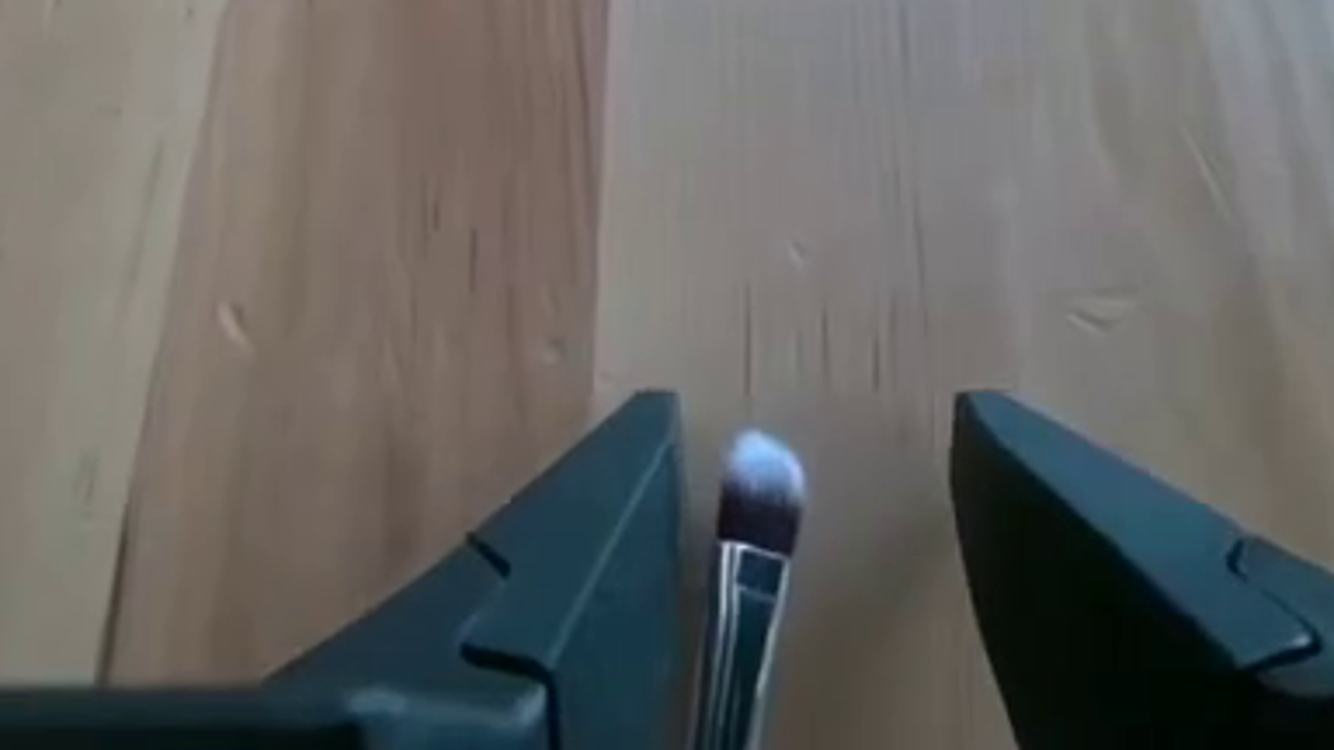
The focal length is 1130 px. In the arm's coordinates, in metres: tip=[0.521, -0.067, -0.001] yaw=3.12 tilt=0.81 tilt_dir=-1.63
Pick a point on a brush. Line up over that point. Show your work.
Brush: at (762, 484)
Where the gripper would land: (837, 430)
Offset right in the image: about -0.007 m
Offset up in the image: about -0.006 m
Image right, in the arm's axes = (cos(yaw), sin(yaw)) = (cos(3.12), sin(3.12)) = (-1.000, 0.022)
Image up, in the arm's axes = (-sin(yaw), cos(yaw)) = (-0.022, -1.000)
Move = offset right * image right + offset up * image up = -0.007 * (-1.000, 0.022) + (-0.006) * (-0.022, -1.000) = (0.007, 0.006) m
New position = tip + move = (0.521, -0.067) + (0.007, 0.006) = (0.528, -0.061) m
Length of the move = sqrt(0.007^2 + 0.006^2) = 0.009 m
Lined up before the move (within 0.02 m)? 0.009 < 0.02, so yes
